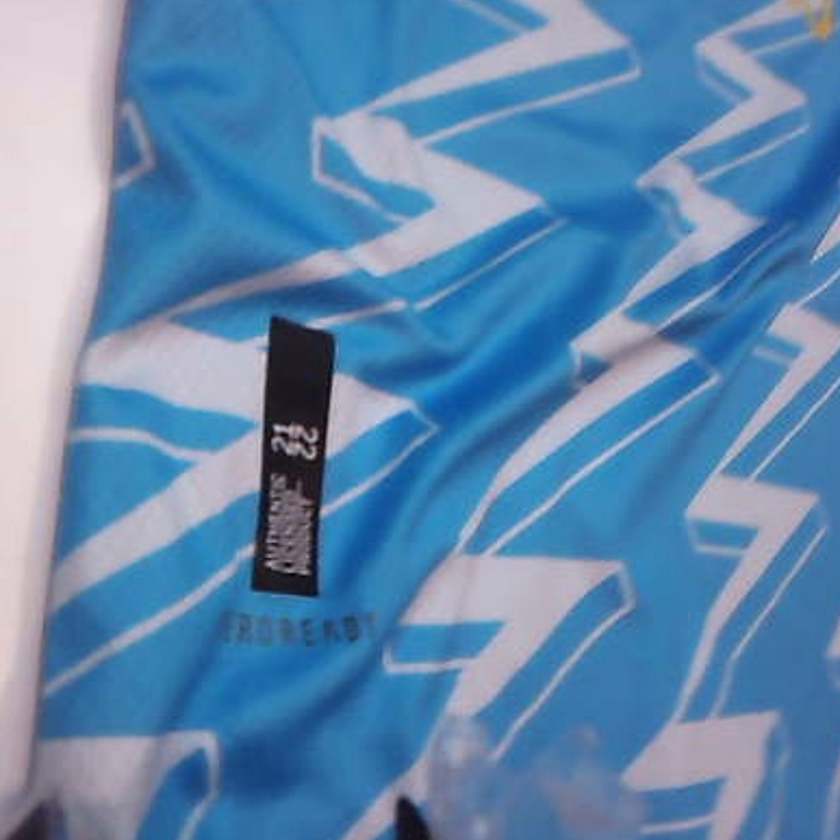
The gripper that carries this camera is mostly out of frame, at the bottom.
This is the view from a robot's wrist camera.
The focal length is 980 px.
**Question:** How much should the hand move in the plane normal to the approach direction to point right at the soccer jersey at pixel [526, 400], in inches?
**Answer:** 2.3 inches right, 1.2 inches down

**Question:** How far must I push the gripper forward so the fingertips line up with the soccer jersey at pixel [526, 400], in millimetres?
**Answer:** ~155 millimetres

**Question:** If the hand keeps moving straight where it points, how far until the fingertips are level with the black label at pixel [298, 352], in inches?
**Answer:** ~4.6 inches

